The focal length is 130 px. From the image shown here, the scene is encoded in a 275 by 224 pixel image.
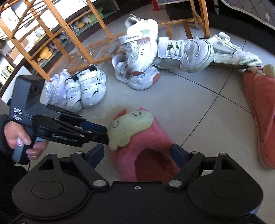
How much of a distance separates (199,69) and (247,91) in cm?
12.1

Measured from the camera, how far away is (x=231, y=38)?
0.323 meters

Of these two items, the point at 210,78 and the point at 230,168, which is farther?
the point at 210,78

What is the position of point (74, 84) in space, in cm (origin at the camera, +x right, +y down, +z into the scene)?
(-20.8, -10.0, 37.1)

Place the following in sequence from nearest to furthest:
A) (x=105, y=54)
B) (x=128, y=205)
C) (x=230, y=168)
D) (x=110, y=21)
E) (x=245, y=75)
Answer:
(x=128, y=205), (x=230, y=168), (x=245, y=75), (x=105, y=54), (x=110, y=21)

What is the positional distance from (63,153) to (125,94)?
0.262 m

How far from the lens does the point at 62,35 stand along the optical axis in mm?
1021

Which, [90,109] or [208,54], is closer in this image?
[208,54]

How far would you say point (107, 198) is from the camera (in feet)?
0.152

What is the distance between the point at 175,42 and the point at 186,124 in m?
0.183

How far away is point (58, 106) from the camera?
1.343 ft

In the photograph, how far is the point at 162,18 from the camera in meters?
0.635

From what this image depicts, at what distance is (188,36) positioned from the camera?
0.335 metres

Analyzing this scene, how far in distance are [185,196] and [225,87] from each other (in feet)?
0.953

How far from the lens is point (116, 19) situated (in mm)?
1076

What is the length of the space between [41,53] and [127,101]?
50.42 inches

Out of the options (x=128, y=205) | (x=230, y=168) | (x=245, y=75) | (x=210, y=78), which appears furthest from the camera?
(x=210, y=78)

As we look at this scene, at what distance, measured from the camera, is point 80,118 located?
0.807ft

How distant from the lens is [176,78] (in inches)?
12.45

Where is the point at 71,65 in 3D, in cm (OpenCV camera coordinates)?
(-36.6, -27.3, 59.9)

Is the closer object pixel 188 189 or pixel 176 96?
pixel 188 189

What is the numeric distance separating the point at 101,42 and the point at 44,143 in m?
0.586

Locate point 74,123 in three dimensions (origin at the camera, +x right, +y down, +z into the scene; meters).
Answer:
(-0.134, 0.017, 0.244)
